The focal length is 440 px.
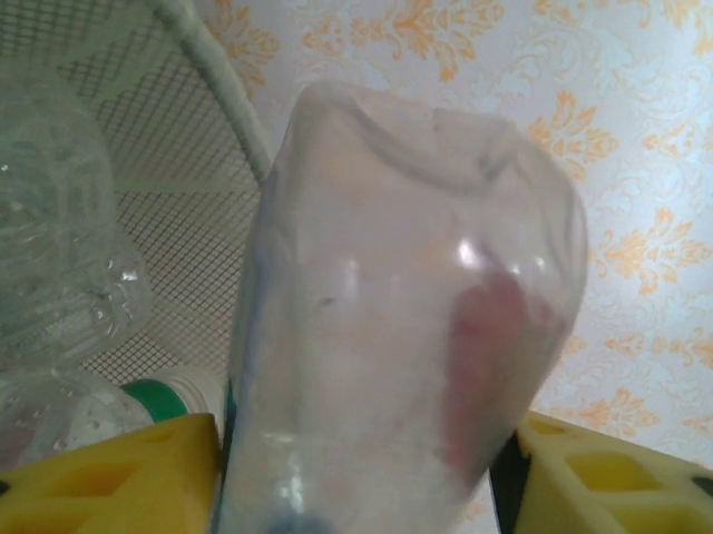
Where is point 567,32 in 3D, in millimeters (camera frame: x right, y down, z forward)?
(110, -119, 220)

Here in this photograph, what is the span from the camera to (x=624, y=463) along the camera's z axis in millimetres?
68

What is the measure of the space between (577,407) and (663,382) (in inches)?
2.42

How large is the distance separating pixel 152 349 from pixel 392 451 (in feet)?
0.495

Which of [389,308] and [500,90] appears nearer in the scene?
[389,308]

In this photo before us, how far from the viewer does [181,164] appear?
5.91 inches

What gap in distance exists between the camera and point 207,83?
0.417 ft

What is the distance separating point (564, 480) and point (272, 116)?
26.1 cm

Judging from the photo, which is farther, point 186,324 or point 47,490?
point 186,324

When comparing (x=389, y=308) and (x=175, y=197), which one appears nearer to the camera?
(x=389, y=308)

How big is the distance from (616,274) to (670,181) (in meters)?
0.063

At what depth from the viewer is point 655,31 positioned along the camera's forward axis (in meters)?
0.212

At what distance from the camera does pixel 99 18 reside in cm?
10.1

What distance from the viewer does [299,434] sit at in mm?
71

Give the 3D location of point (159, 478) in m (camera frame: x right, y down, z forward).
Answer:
(-0.029, 0.032, 0.066)

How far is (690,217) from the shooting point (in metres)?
0.252

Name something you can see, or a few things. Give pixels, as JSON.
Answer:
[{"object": "clear plastic bottle", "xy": [401, 322]}]

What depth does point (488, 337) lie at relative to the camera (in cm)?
7.0
